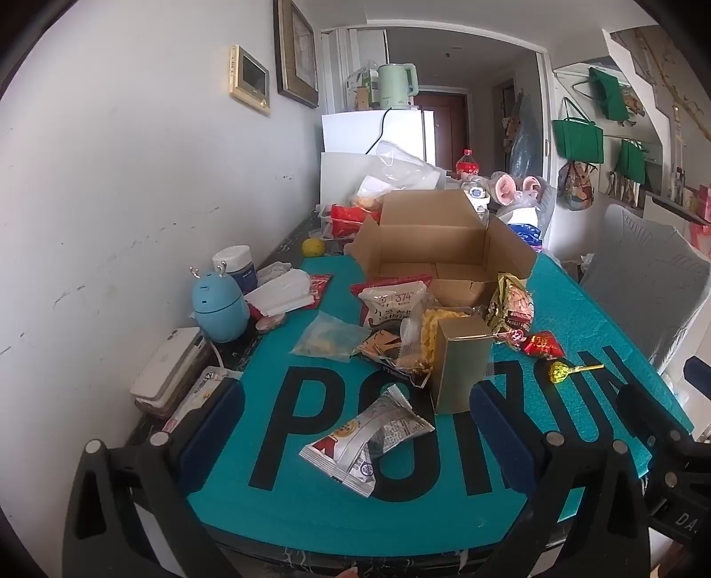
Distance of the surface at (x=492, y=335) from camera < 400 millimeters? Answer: yes
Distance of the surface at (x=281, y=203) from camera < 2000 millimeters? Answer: yes
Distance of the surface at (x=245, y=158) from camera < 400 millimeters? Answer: no
